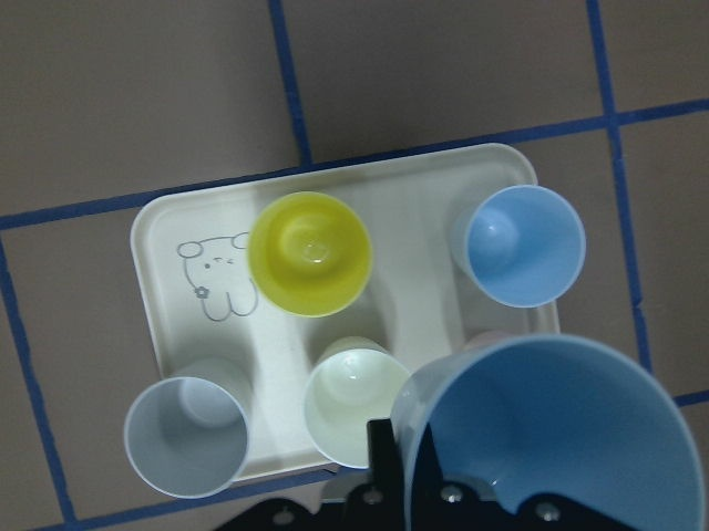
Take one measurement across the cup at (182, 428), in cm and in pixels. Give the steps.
Real size ≈ 8.2 cm
Edges: (124, 428), (247, 428)
Size in pixels = 247 - 124 = 123 px
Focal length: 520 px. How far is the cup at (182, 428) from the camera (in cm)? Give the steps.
Distance from the camera = focal length · real size / size in pixels = 520 · 8.2 / 123 = 34.7 cm
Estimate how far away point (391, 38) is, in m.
0.389
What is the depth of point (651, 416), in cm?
16.1
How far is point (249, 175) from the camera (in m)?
0.393
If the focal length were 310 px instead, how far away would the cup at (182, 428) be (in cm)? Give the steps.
Distance from the camera = focal length · real size / size in pixels = 310 · 8.2 / 123 = 20.7 cm
